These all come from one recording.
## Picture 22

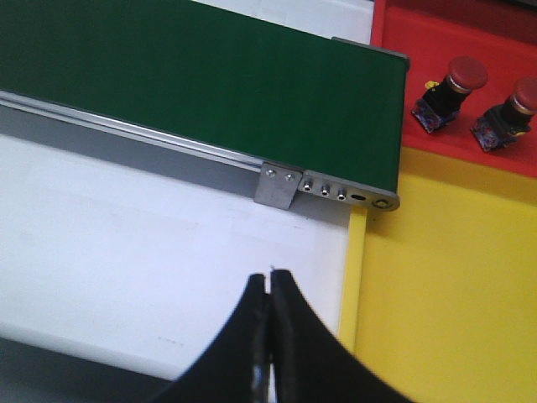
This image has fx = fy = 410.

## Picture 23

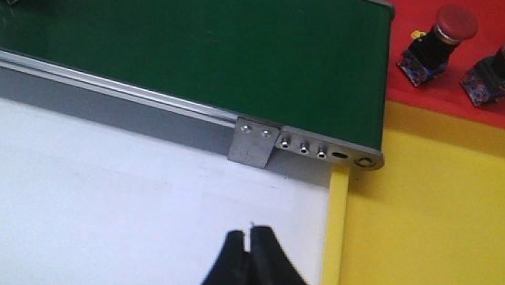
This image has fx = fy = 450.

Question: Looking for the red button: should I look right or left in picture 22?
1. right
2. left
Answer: 1. right

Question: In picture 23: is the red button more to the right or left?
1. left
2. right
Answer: 2. right

